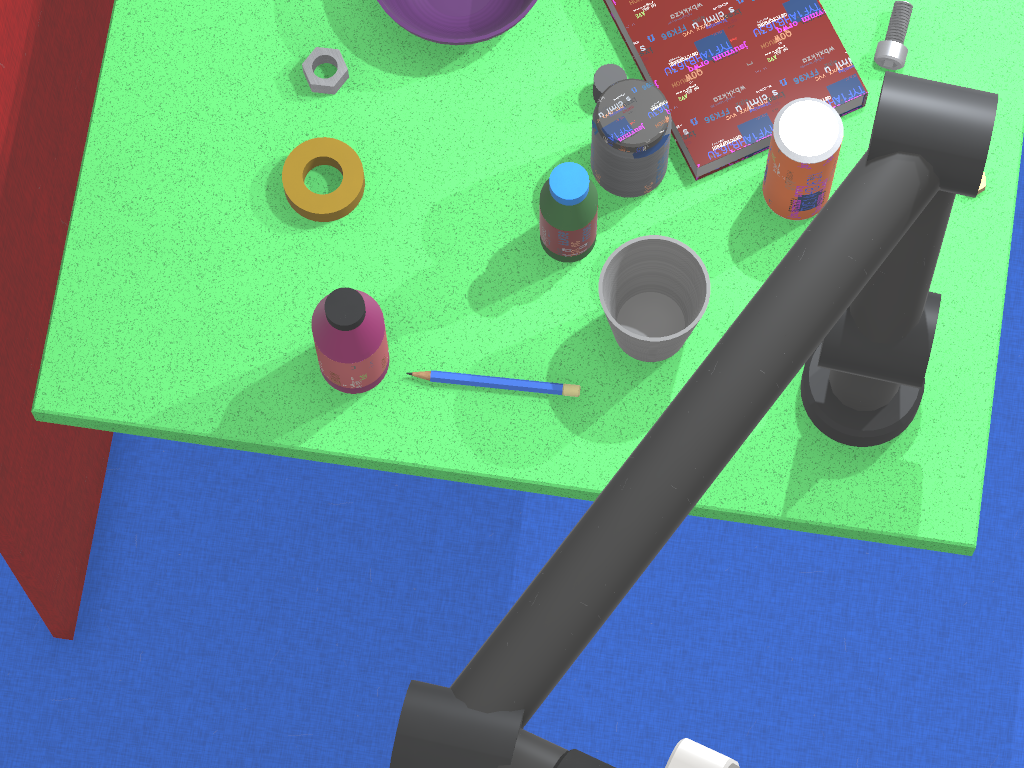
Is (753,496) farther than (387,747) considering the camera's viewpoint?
No

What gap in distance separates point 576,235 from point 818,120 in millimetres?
206

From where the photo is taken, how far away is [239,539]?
340.3cm

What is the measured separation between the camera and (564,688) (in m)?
3.355

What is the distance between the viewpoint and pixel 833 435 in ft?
8.422

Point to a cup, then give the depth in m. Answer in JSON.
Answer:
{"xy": [653, 295], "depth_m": 2.613}

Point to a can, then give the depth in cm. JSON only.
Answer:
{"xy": [802, 158], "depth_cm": 250.8}

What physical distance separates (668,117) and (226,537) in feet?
3.341

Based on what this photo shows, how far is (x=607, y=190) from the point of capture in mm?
2635

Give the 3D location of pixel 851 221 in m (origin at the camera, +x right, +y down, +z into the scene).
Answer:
(0.225, -0.108, 2.216)

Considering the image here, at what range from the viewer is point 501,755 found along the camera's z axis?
2.156 m

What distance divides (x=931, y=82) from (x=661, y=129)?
0.341m

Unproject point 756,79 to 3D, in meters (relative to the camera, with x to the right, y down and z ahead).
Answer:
(0.193, -0.240, 2.638)

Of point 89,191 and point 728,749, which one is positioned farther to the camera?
point 728,749

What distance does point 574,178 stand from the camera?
8.249 feet

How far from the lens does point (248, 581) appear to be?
3390 mm

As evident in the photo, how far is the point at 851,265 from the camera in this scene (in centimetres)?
221.5

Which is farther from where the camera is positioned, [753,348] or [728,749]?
[728,749]

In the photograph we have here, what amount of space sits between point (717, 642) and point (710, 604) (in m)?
0.040
